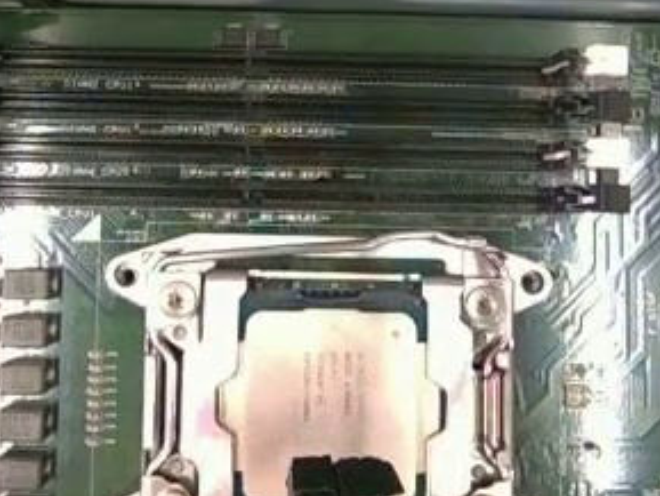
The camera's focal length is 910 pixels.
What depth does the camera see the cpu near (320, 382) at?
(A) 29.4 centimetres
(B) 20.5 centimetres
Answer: B
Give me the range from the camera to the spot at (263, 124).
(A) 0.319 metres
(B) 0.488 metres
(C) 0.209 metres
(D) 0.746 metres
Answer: C
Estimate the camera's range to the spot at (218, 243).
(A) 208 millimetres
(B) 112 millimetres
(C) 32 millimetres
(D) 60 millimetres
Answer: A
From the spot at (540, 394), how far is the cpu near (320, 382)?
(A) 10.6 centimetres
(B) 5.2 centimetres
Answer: B
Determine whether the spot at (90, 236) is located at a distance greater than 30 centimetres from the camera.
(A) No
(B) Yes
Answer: A
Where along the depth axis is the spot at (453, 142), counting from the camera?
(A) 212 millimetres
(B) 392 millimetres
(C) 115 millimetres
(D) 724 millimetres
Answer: A
